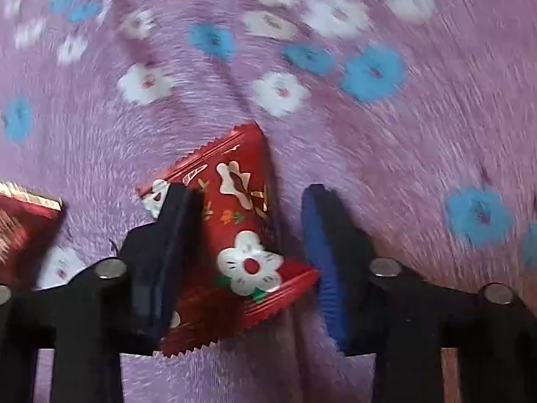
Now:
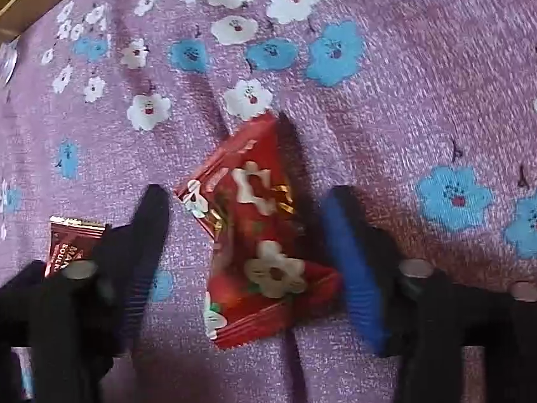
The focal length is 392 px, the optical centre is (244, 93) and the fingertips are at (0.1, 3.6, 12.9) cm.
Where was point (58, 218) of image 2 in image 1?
out of view
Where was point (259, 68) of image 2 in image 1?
[296, 65]
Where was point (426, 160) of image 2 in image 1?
[456, 181]
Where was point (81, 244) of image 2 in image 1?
[27, 220]
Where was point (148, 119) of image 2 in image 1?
[145, 93]
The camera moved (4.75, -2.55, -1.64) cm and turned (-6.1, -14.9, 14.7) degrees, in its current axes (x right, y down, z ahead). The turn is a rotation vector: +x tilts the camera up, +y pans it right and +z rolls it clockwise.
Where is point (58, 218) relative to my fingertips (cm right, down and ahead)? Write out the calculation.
In image 1: out of view, so can't triangulate
Estimated depth ≈ 20.3 cm
Right of the camera ≈ -11.0 cm
Down from the camera ≈ 7.4 cm
From the fingertips = (right, down, depth) − fingertips = (-11.0, 7.4, 20.3) − (0.1, 3.6, 12.9) = (-11.1, 3.8, 7.4) cm
Between the fingers? no
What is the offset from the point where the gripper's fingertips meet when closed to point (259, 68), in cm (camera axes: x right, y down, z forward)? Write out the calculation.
In image 1: (296, 65)
Lens distortion: small
Without the rotation = (296, 65) rotated by (6.1, 14.9, -14.7) degrees = (391, -8)
Parallax in x = 391 − 259 = 132 px
Pixels from centre = 391 − 244 = 147 px
Depth = (focal length × move right − pixels from centre × move ahead) / parallax = (392 × 4.75 − 147 × (-1.64)) / 132 = (1862 − (-241.08)) / 132 = 2103.08 / 132 = 15.9 cm
Right of the camera = (x − centre x) × depth / focal length = (259 − 244) × 15.9 / 392 = 0.6 cm
Down from the camera = (y − centre y) × depth / focal length = (68 − 93) × 15.9 / 392 = -1.0 cm
From the fingertips = (right, down, depth) − fingertips = (0.6, -1.0, 15.9) − (0.1, 3.6, 12.9) = (0.5, -4.6, 3.0) cm
Between the fingers? no
